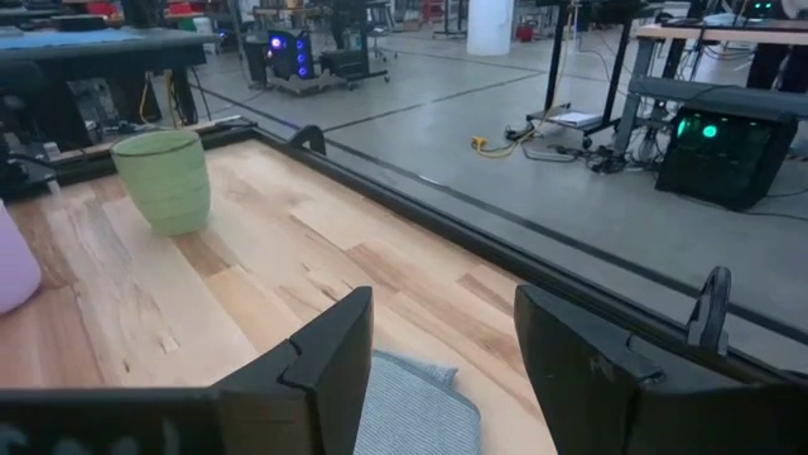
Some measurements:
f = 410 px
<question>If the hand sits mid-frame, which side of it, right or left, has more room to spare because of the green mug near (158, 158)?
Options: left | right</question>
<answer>right</answer>
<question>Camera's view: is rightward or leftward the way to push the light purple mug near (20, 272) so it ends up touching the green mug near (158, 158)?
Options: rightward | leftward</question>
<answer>rightward</answer>
